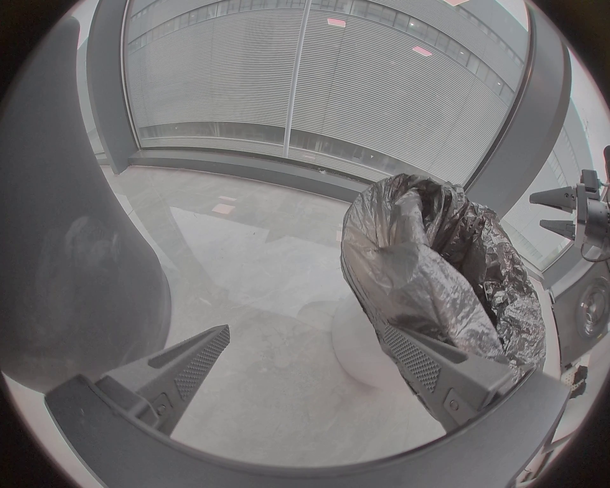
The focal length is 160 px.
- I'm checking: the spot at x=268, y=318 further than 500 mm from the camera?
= Nope.
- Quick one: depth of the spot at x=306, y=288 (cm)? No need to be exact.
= 31
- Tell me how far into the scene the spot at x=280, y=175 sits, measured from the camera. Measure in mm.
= 472
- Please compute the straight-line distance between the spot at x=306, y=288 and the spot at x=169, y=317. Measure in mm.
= 255
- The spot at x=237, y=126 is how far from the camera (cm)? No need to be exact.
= 45
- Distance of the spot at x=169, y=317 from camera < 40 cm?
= Yep.
